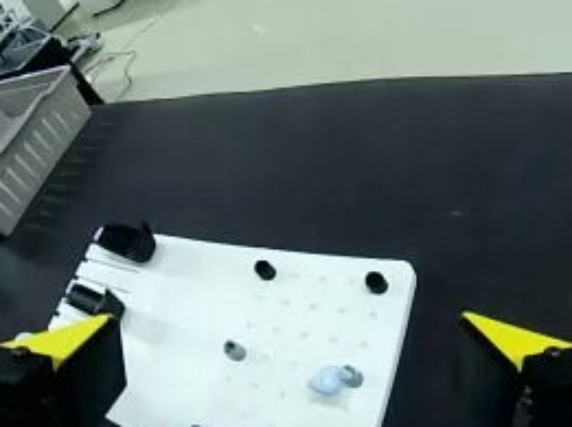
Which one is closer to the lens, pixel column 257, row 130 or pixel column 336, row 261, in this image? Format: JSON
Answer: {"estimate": "pixel column 336, row 261"}
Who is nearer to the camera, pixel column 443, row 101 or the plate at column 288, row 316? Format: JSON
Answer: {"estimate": "plate at column 288, row 316"}
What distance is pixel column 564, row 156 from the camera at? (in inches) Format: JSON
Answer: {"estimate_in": 11.0}
